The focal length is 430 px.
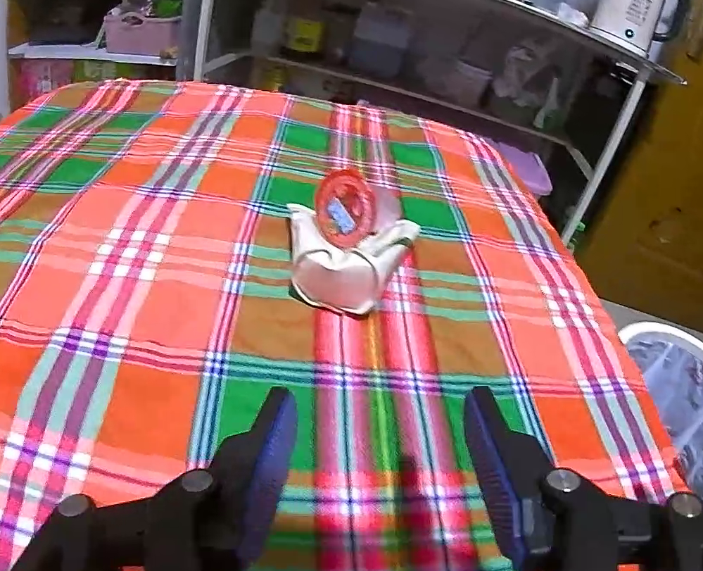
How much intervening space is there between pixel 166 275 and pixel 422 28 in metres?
1.183

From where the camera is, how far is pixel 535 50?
0.911 metres

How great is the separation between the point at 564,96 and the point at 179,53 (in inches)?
43.29

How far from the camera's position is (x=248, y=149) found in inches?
14.42

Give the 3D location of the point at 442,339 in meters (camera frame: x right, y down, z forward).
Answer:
(0.052, 0.031, 0.243)

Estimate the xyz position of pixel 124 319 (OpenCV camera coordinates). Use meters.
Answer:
(-0.119, 0.018, 0.204)

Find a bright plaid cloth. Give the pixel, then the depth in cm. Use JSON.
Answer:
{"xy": [106, 284], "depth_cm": 21.8}

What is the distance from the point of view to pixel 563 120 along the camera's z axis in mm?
1148

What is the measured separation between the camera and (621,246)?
43.58 inches

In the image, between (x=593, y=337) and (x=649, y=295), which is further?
(x=649, y=295)

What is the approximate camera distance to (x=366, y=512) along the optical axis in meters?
0.159

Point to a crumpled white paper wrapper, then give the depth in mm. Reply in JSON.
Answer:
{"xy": [343, 271], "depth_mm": 219}

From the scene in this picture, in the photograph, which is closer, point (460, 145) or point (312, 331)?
point (312, 331)

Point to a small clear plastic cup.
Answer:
(350, 208)

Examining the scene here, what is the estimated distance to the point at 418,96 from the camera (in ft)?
3.631

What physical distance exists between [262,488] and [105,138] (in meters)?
0.382

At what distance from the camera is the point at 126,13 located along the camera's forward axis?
81.1 cm

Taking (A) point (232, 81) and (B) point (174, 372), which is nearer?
(B) point (174, 372)

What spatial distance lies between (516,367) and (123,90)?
0.505 m

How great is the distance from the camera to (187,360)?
0.197 m
